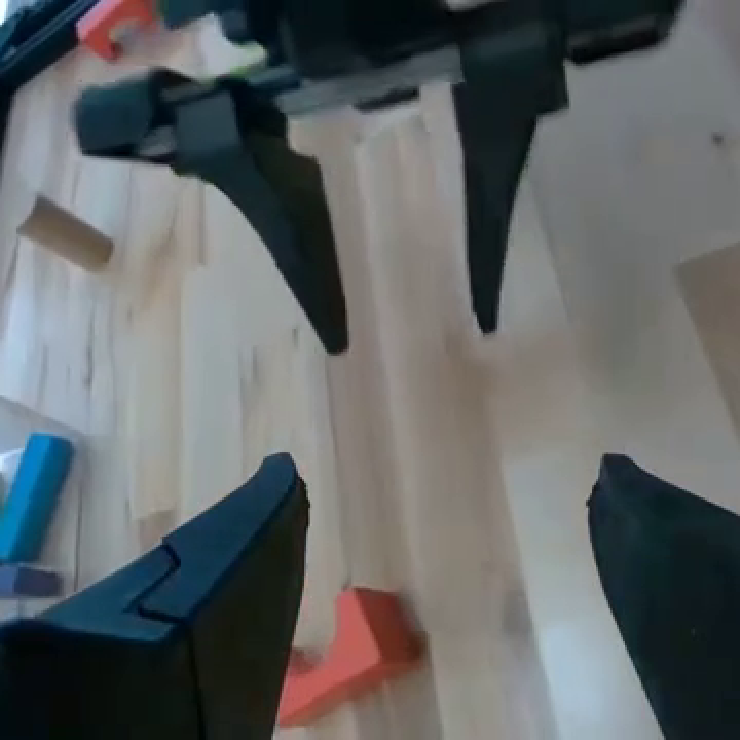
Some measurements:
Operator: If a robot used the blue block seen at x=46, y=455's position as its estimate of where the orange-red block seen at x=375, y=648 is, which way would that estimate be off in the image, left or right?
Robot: left
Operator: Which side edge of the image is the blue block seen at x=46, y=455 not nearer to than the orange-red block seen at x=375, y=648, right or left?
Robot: right
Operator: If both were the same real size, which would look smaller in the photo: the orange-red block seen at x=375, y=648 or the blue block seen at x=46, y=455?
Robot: the blue block
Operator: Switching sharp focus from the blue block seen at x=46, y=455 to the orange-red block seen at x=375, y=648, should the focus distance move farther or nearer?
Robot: nearer
